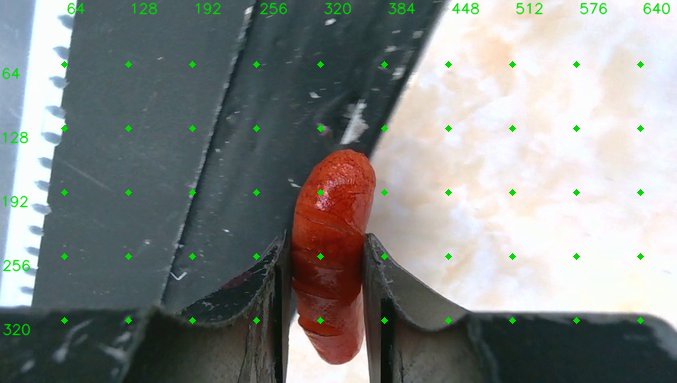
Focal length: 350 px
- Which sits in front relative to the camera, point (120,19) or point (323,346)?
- Point (120,19)
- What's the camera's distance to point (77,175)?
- 13.6 cm
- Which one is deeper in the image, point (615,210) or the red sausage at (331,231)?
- Point (615,210)
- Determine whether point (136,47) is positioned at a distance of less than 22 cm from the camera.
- Yes
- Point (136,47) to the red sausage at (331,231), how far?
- 9.5 cm
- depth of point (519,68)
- 14.1 cm
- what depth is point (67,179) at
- 13.7 cm
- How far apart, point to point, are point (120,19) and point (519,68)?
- 15.2 cm
